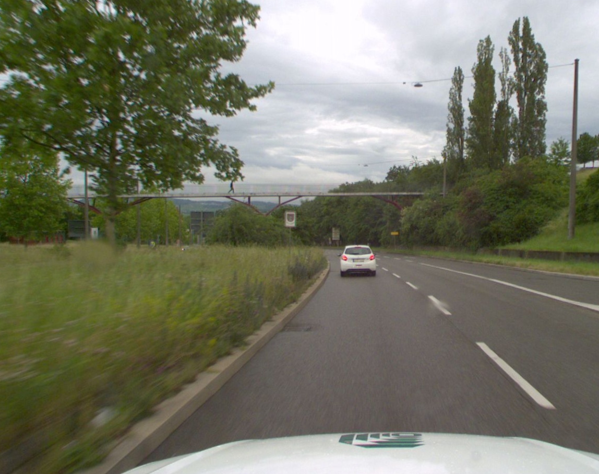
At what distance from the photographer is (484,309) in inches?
439

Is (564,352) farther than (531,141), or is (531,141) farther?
(531,141)

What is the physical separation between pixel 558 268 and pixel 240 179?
15.1 meters

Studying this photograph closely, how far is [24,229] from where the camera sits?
51.6 m

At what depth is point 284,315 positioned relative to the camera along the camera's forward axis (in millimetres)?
10131

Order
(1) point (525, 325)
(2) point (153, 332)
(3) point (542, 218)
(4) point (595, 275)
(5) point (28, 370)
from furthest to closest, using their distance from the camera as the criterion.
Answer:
(3) point (542, 218) → (4) point (595, 275) → (1) point (525, 325) → (2) point (153, 332) → (5) point (28, 370)

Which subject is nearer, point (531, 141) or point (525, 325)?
point (525, 325)

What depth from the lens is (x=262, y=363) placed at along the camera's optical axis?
6824mm

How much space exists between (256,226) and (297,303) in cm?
2619

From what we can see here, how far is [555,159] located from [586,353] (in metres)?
45.7

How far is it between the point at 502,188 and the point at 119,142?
32.5 metres

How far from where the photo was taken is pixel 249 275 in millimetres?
10863

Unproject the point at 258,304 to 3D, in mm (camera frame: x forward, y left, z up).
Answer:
(8929, 660, -1156)

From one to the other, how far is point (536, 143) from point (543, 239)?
121ft

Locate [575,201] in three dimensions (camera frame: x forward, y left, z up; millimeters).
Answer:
(30625, -17975, 2270)

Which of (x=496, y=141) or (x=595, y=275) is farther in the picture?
(x=496, y=141)

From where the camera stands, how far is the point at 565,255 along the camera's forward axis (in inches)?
954

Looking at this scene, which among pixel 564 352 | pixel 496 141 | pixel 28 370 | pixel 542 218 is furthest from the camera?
pixel 496 141

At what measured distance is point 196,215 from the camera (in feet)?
170

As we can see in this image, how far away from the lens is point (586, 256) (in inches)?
868

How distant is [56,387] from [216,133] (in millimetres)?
8581

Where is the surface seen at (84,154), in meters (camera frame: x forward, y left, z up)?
(14.33, 5.54, 2.14)

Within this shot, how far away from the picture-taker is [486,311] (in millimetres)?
10585
